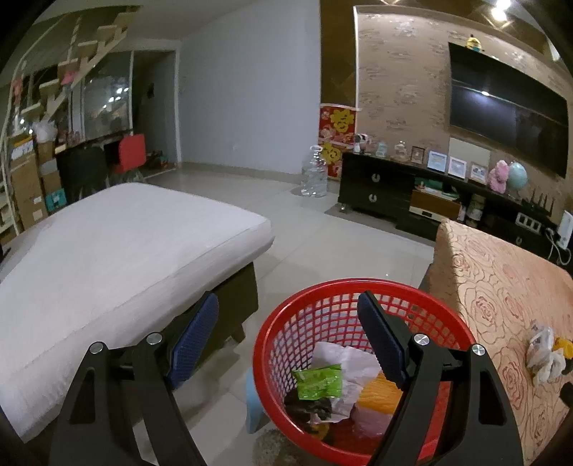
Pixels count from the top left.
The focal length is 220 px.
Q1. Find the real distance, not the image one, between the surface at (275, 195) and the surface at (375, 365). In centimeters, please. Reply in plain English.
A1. Measured in 3D, the distance from the surface at (275, 195) to the surface at (375, 365) is 175.1cm.

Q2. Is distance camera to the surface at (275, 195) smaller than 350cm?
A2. Yes

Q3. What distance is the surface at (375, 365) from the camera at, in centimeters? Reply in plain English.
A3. The surface at (375, 365) is at a depth of 21.4cm.

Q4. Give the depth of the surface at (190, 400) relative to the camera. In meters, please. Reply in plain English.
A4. The distance between the lens and the surface at (190, 400) is 0.448m.

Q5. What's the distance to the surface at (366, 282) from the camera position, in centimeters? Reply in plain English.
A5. From where the picture was taken, the surface at (366, 282) is about 24.6cm away.

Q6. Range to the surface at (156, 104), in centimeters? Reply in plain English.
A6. The surface at (156, 104) is at a depth of 287.6cm.

